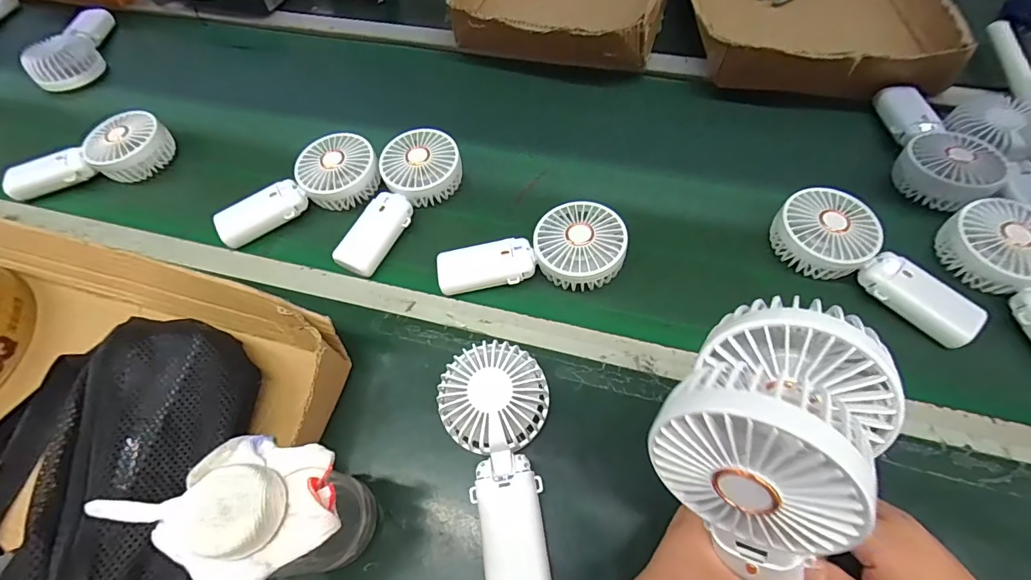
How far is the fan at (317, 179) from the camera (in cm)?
51.4
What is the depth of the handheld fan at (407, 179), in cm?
49.5
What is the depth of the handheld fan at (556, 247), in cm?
45.7
